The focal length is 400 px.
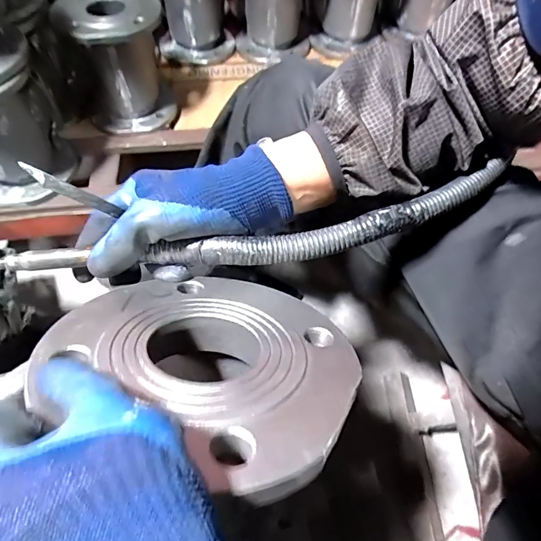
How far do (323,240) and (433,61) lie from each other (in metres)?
0.15

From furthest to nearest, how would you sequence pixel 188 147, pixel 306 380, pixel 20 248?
pixel 188 147 > pixel 20 248 > pixel 306 380

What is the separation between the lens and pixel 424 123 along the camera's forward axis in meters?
0.28

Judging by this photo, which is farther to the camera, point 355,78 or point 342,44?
point 342,44

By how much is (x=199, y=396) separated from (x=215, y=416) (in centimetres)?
1.4

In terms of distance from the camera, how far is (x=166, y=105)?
2.689 ft

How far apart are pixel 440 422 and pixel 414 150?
16.18 inches

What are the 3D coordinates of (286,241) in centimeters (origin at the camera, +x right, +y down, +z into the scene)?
(1.1, -2.1, 28.9)

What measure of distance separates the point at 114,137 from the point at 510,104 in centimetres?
70.8

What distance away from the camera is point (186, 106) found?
0.85 metres

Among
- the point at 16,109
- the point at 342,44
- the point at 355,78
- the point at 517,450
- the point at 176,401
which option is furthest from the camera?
the point at 342,44

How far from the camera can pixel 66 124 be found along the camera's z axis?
759 millimetres

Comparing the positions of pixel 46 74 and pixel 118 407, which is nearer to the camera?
pixel 118 407

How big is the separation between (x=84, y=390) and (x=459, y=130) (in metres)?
0.28

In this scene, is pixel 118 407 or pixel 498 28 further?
pixel 498 28

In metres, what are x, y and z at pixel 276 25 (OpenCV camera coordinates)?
(0.014, -0.561, 0.903)

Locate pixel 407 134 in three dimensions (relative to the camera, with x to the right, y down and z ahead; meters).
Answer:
(0.097, -0.096, 0.282)

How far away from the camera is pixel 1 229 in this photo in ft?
2.07

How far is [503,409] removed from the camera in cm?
33.9

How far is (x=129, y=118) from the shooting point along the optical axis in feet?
2.60

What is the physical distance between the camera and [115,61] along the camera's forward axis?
0.70m

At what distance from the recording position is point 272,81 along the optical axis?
0.36 metres

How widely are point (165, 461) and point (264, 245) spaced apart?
17.9 cm
